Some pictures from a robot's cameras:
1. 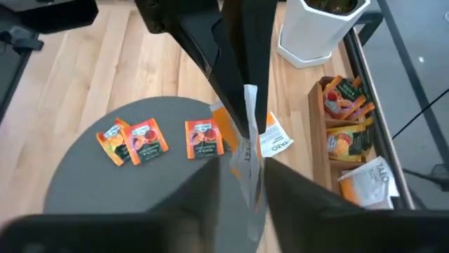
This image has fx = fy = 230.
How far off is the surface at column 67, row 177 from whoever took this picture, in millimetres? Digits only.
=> 394
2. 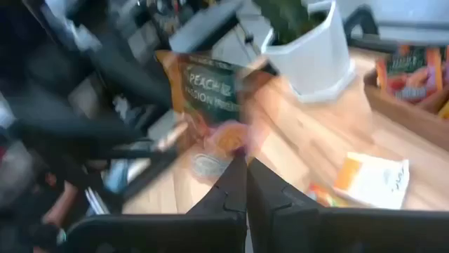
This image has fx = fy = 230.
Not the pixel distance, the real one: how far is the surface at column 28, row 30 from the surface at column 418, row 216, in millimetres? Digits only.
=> 209
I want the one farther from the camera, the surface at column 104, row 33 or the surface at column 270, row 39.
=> surface at column 270, row 39
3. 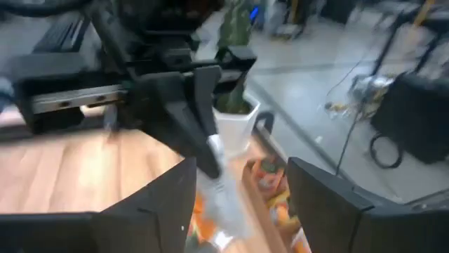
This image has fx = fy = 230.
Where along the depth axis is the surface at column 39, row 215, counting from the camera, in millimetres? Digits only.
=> 34
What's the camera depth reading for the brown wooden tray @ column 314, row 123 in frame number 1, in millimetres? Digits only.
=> 431
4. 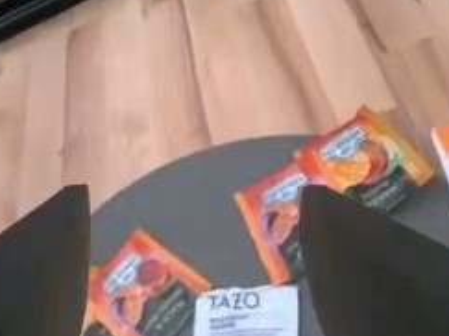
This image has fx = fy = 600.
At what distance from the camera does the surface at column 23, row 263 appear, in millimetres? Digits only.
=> 71
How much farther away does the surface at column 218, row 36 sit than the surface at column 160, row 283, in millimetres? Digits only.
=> 129
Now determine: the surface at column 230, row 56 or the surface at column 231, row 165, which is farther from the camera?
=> surface at column 230, row 56
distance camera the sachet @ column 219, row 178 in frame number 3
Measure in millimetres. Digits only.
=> 158
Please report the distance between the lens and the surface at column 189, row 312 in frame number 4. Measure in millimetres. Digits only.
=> 391
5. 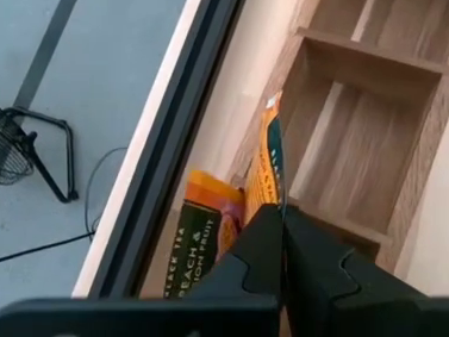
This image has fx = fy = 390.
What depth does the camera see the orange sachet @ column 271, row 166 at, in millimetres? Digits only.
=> 114
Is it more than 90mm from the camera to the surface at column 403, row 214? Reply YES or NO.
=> YES.
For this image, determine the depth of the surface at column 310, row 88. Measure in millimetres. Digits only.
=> 203
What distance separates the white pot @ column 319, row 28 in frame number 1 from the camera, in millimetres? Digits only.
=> 408
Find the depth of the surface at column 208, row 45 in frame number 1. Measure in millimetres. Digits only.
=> 93
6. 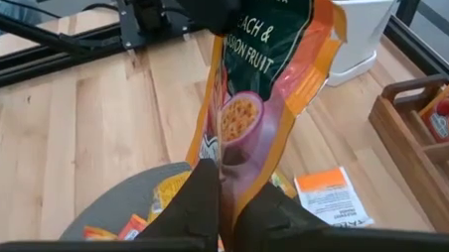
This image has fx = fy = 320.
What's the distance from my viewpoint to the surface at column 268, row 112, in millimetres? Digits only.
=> 85
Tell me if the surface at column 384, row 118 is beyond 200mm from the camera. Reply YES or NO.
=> YES.
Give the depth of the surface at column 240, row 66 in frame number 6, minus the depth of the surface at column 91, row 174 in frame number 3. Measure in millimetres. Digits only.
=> -436
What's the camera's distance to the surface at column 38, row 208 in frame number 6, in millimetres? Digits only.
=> 409
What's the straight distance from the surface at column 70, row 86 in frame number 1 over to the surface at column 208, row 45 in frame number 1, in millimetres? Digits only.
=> 490
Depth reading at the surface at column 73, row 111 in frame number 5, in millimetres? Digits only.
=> 1281
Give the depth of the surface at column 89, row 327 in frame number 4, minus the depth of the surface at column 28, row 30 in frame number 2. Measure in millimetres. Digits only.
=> 254
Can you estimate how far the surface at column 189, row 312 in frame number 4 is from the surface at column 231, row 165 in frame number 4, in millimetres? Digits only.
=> 113
